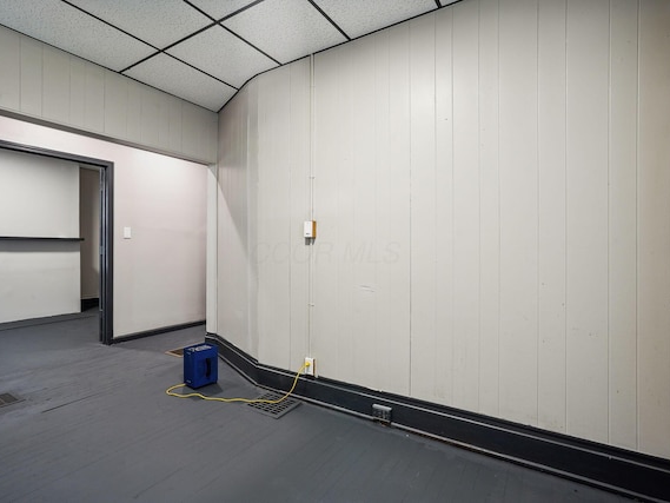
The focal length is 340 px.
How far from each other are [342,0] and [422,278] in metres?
1.65

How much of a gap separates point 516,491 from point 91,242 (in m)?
6.81

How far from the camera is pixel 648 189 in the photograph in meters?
1.55

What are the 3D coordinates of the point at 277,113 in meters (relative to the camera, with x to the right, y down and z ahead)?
(-0.46, -1.08, 2.68)

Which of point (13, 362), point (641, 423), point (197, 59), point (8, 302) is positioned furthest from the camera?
point (8, 302)

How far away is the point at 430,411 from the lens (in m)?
2.03

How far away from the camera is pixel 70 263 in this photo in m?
5.19

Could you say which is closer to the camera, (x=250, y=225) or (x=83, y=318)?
(x=250, y=225)

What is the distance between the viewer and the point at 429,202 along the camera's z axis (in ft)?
6.72

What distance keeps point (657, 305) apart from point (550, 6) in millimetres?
1508

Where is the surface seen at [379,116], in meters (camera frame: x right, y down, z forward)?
(0.29, -0.87, 2.21)

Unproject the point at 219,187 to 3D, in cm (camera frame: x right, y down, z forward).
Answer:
(-124, -68, 363)

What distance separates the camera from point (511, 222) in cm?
183

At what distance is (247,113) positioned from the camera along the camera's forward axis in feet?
9.64

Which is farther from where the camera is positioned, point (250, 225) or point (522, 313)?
point (250, 225)

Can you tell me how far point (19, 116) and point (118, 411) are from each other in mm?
2102

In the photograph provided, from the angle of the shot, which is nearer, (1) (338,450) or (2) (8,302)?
(1) (338,450)

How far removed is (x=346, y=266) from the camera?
2.36m

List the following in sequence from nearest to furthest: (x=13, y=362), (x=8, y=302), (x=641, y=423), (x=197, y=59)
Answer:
(x=641, y=423)
(x=197, y=59)
(x=13, y=362)
(x=8, y=302)

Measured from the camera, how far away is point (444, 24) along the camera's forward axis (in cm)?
200

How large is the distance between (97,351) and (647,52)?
4795 millimetres

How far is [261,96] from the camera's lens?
2774 mm

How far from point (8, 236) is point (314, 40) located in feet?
16.4
